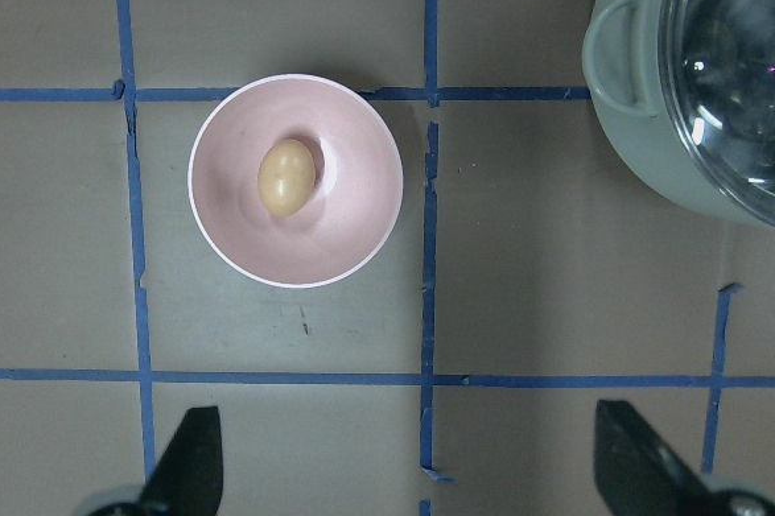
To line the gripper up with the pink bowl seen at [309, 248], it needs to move 50 millimeters left.
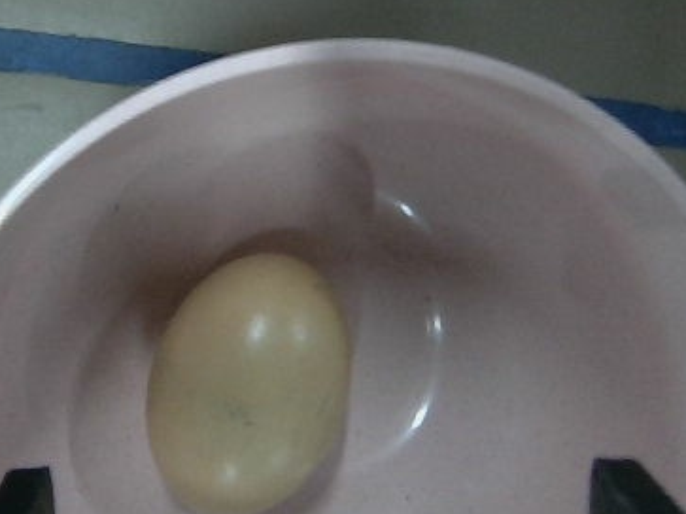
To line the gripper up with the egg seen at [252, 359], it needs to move 12 millimeters left.
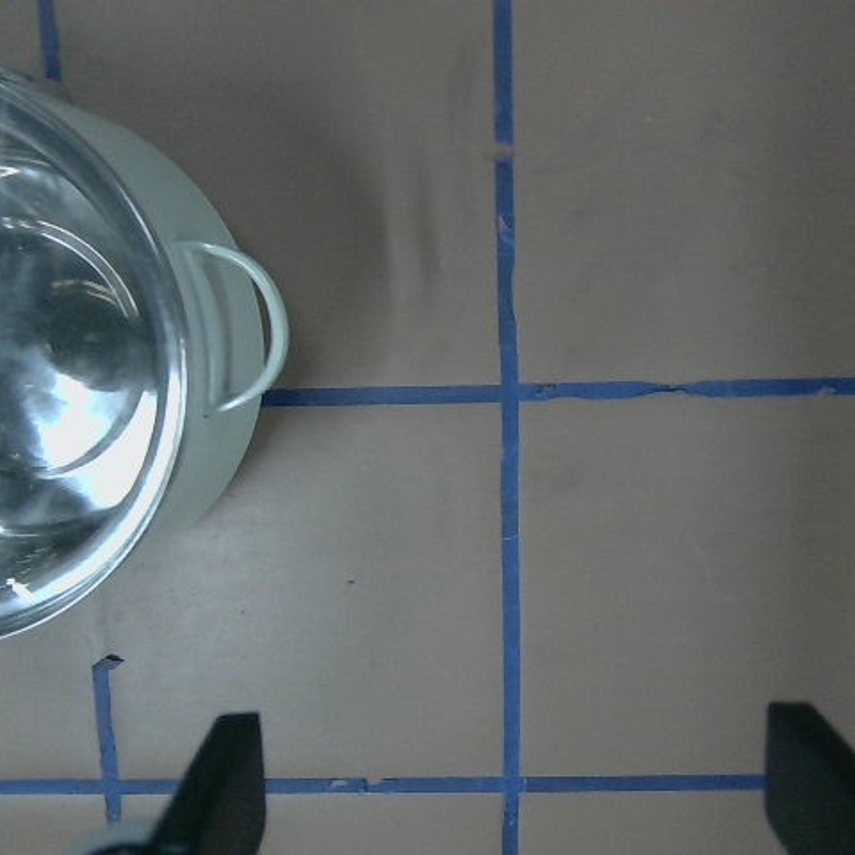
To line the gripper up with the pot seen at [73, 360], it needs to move 203 millimeters left.
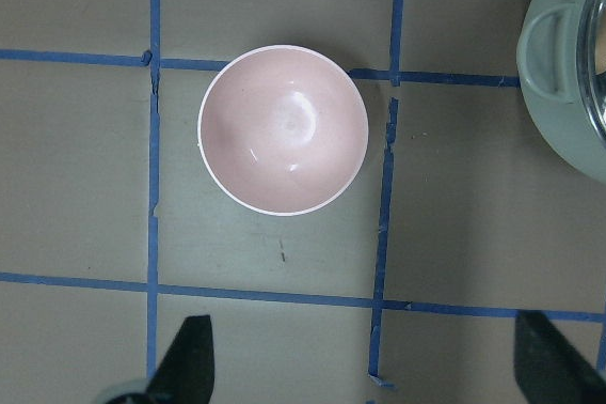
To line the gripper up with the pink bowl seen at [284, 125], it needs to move 52 millimeters left.
